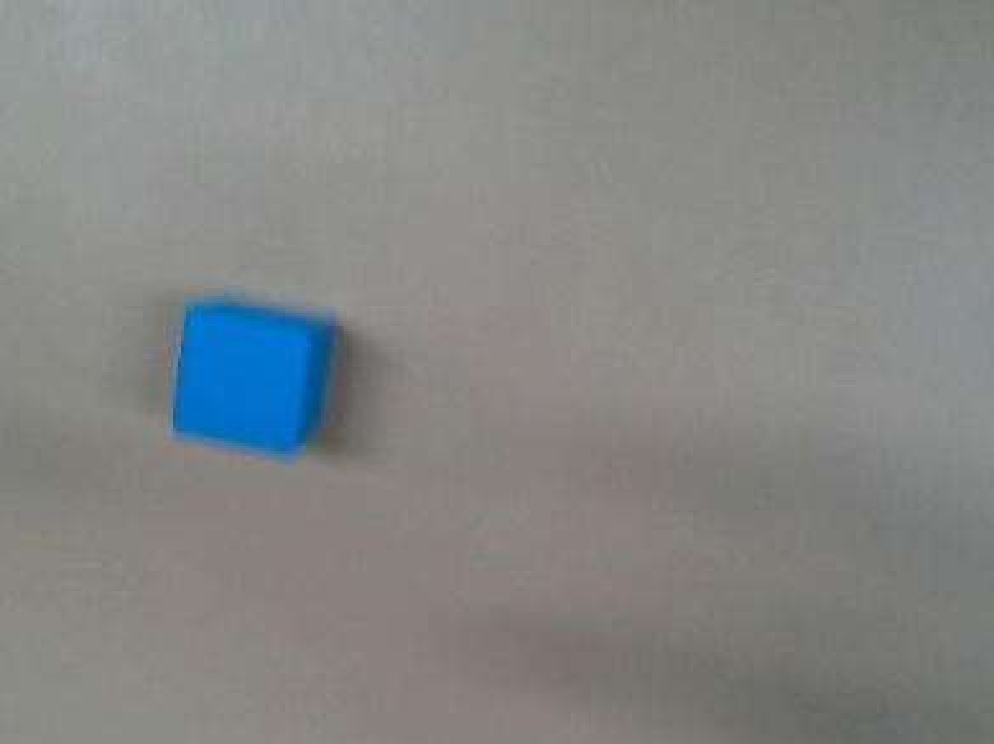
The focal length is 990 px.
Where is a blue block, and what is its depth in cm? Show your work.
Location: (251, 378)
Endpoints: (240, 447), (263, 308)
Apparent span = sqrt((263 - 240)^2 + (447 - 308)^2) = 141 px
True span: about 5.2 cm
Depth = focal length * true span / apparent span = 990 * 5.2 / 141 = 36.5 cm
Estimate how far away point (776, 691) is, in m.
0.43
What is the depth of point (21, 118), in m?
0.39
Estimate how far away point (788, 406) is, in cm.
39.4
